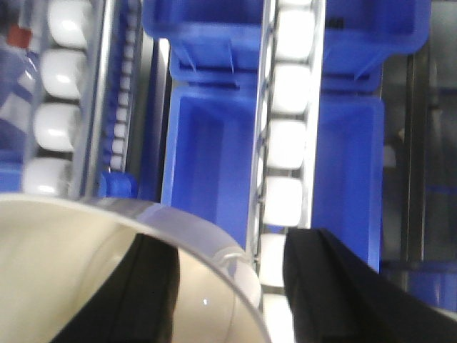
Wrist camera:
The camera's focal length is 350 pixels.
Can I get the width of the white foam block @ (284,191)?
That'd be about 0.024 meters.

